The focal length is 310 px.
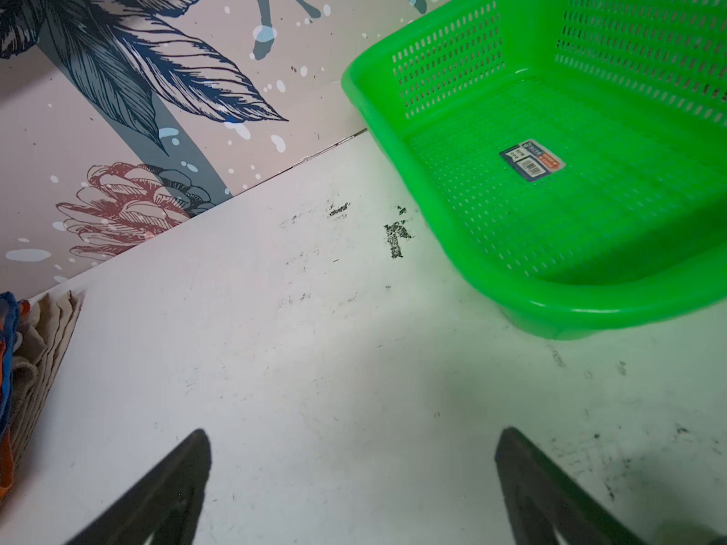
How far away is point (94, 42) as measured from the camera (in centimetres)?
36.4

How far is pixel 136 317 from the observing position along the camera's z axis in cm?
37.6

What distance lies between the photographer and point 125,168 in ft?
1.514

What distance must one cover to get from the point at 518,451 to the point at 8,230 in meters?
0.746

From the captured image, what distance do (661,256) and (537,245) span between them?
0.230 ft

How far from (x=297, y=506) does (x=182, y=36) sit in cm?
49.5

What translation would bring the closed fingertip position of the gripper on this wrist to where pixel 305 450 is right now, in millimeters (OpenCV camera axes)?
(-37, 67, 119)

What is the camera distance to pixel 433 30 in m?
0.346

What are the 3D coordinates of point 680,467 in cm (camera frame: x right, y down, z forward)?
(15.1, 8.7, 15.1)

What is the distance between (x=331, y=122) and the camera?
0.477 m

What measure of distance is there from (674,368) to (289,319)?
10.54 inches

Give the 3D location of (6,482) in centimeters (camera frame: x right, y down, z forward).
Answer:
(-32.1, 17.6, 26.7)

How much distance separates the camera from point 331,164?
0.428 meters

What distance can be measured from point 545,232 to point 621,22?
203 mm

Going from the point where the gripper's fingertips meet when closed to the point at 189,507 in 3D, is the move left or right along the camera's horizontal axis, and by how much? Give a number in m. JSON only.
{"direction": "left", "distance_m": 0.043}

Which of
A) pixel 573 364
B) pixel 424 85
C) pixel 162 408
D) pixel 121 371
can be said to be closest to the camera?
pixel 573 364

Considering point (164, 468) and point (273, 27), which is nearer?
point (164, 468)

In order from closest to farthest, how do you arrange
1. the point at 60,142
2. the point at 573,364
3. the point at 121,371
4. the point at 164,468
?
the point at 164,468, the point at 573,364, the point at 121,371, the point at 60,142

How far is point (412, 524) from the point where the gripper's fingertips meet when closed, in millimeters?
116

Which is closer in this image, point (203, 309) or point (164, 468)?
point (164, 468)

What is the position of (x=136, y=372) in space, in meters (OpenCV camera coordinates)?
(-0.241, 0.099, 0.318)

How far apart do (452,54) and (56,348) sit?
2.027 ft

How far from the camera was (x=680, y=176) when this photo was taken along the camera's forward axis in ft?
0.765

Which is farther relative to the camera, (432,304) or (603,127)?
(603,127)

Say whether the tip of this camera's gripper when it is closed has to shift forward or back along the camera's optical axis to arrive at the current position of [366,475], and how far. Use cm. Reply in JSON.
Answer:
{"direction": "forward", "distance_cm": 9.8}

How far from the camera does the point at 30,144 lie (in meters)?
0.415

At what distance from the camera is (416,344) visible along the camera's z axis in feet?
0.757
